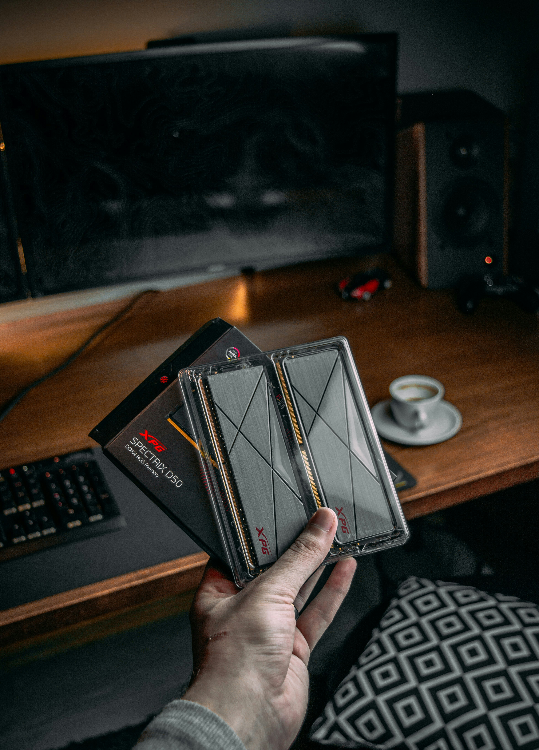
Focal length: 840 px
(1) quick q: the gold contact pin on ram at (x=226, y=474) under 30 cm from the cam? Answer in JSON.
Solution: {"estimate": false}
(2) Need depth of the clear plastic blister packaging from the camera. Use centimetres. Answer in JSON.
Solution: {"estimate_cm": 60.6}
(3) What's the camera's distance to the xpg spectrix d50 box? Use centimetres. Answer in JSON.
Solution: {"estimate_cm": 61.5}
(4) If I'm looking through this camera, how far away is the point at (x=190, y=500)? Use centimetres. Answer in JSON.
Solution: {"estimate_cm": 61.3}
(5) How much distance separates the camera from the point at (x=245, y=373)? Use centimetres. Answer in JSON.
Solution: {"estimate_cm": 61.6}
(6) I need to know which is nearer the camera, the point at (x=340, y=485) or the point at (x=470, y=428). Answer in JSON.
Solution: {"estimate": "point at (x=340, y=485)"}
